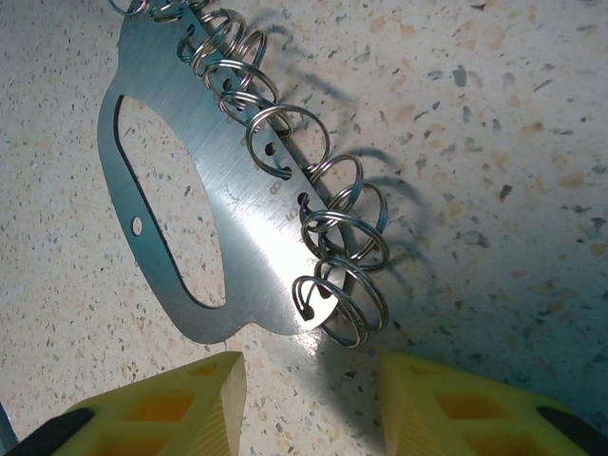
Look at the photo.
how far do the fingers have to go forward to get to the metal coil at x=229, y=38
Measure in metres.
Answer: 0.076
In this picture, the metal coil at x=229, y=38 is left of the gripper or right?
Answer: left
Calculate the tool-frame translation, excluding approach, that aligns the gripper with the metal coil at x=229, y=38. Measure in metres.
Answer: left: 0.028 and up: 0.076
